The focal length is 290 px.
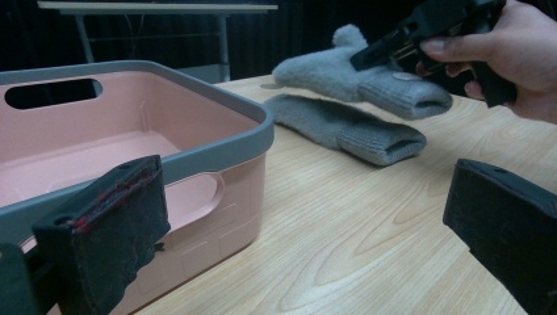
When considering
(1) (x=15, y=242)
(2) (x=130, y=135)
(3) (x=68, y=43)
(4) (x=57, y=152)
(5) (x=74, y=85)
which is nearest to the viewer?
(1) (x=15, y=242)

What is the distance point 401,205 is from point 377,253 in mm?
66

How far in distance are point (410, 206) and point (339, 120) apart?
0.440 ft

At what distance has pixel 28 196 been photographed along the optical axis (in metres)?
0.249

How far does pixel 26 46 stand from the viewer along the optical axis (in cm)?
130.2

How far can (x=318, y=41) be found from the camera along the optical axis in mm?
1562

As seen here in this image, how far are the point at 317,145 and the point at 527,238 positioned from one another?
0.939ft

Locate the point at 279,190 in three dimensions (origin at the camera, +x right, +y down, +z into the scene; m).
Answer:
(0.000, 0.030, 0.262)

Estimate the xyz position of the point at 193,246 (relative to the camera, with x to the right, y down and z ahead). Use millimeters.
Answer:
(-49, 50, 163)

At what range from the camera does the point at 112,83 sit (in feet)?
1.074

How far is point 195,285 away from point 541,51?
295 millimetres

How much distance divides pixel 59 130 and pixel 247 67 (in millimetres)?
1983

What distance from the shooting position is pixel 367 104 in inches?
19.47

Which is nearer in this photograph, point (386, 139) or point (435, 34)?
point (435, 34)

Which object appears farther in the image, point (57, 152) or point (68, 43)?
point (68, 43)

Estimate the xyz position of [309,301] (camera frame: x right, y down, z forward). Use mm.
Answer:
(18, 83, 165)

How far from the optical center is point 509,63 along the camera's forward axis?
22.4 cm

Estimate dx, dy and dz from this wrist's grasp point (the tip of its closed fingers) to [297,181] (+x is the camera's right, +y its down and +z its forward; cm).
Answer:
(0.9, 1.6, 16.4)

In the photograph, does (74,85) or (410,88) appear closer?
(410,88)

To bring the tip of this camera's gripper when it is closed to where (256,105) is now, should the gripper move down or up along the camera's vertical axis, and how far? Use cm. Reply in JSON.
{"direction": "up", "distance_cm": 4.3}

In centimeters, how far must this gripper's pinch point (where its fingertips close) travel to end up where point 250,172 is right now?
6.1

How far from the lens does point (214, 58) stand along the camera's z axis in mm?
1970

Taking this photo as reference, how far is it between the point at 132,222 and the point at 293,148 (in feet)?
0.901

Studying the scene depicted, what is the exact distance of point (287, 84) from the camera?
37.5 centimetres

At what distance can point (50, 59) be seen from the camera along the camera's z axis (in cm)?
137.5

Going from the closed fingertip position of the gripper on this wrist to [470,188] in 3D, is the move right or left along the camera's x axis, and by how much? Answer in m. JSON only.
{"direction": "right", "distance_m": 0.045}

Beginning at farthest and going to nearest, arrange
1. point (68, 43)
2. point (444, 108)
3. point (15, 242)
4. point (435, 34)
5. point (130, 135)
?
point (68, 43), point (130, 135), point (444, 108), point (435, 34), point (15, 242)
